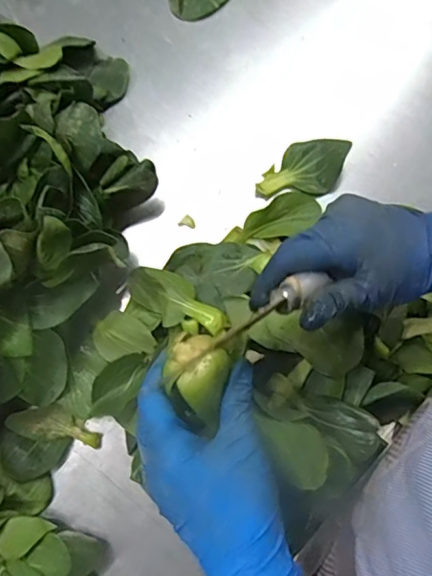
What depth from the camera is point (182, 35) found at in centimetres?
51.9

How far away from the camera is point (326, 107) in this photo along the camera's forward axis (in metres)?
0.500

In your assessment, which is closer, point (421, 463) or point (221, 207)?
point (421, 463)

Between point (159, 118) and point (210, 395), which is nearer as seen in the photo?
point (210, 395)

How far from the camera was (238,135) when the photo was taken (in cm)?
50.3

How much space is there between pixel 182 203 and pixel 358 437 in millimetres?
267

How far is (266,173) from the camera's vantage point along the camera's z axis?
0.490 metres

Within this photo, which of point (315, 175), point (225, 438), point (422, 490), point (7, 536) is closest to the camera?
point (422, 490)

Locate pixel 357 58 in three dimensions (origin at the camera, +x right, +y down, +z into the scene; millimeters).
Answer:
(143, -233, 512)

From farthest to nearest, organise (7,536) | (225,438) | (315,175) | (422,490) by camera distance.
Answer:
(315,175), (7,536), (225,438), (422,490)

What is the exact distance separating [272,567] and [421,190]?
373 millimetres

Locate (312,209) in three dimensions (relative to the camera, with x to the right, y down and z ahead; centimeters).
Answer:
(9.0, -7.3, 47.2)

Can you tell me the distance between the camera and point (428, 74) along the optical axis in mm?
506

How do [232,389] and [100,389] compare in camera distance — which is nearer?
[232,389]

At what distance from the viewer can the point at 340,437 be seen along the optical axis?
390mm

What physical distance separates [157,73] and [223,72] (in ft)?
0.223

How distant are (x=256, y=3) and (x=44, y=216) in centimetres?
34.0

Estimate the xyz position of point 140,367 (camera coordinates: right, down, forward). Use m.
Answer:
(-0.066, 0.069, 0.447)

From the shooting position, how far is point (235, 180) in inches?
19.46

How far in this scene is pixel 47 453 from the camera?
45.0 centimetres

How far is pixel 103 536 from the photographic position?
443mm

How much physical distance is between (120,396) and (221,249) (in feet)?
0.512

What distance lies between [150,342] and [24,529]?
183 mm
